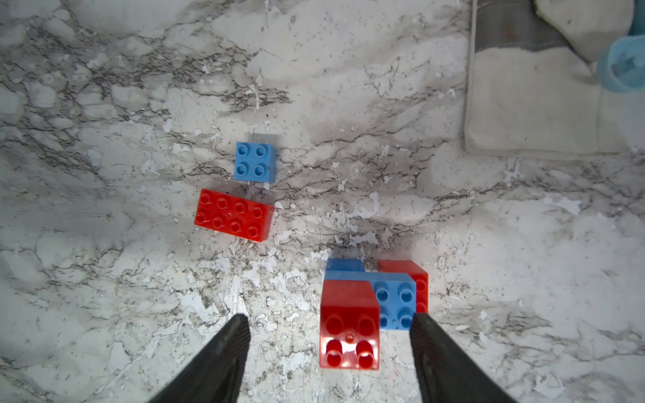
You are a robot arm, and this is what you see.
1. As seen in the photo, which lies farther from the camera: the half-built giraffe seen at (x=348, y=306) or the spot at (x=297, y=140)?
Looking at the half-built giraffe seen at (x=348, y=306) and the spot at (x=297, y=140), the one further back is the spot at (x=297, y=140).
2. Camera distance of the spot at (x=375, y=38), in mm?
The camera's distance to the spot at (x=375, y=38) comes out to 216 millimeters.
3. What's the depth of the spot at (x=242, y=53) in this frame, in mm?
The spot at (x=242, y=53) lies at roughly 223 millimeters from the camera.
4. How much distance lies between the half-built giraffe seen at (x=348, y=306) and the spot at (x=297, y=140), point to point, in mm?
The half-built giraffe seen at (x=348, y=306) and the spot at (x=297, y=140) sit about 151 millimeters from each other.
5. please estimate depth for the spot at (x=430, y=192)
Give it in mm.
Along the camera's viewing axis, the spot at (x=430, y=192) is 212 millimeters out.
6. what is distance of the spot at (x=322, y=165) to the camera
Give it in mm.
Looking through the camera, the spot at (x=322, y=165) is about 217 millimeters away.
7. Determine whether the spot at (x=465, y=181) is located at a distance greater than 400 millimeters from the camera.
no
